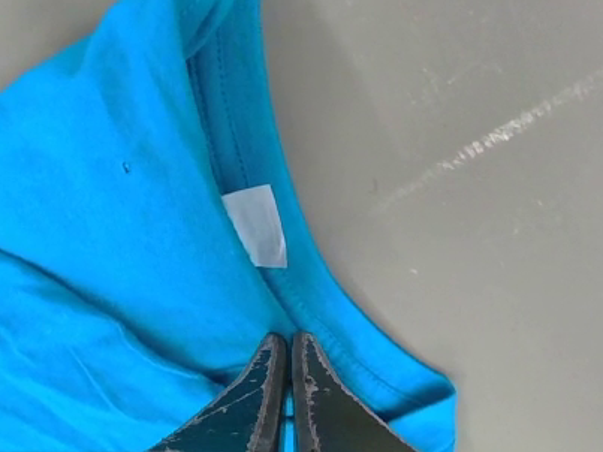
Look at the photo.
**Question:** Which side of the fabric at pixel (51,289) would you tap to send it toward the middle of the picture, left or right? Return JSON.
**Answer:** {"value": "left"}

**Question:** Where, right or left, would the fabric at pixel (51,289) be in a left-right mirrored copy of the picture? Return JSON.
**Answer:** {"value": "right"}

